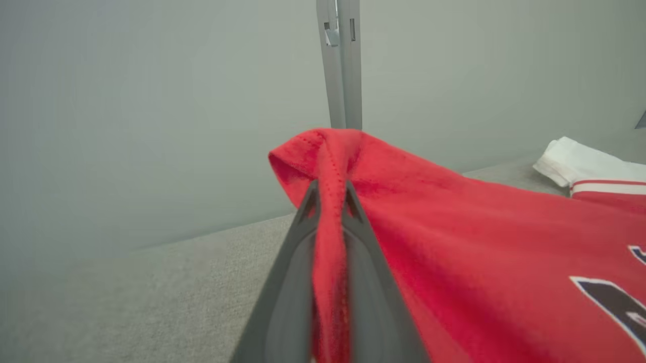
For this image, determine the depth of the point at 533,35. [metres] 0.484
farther from camera: the point at 384,31 than the point at 513,135? Return a boolean. false
What's the front-to-back distance from the point at 246,288 to the point at 118,44, relative to the camera in metres? 0.178
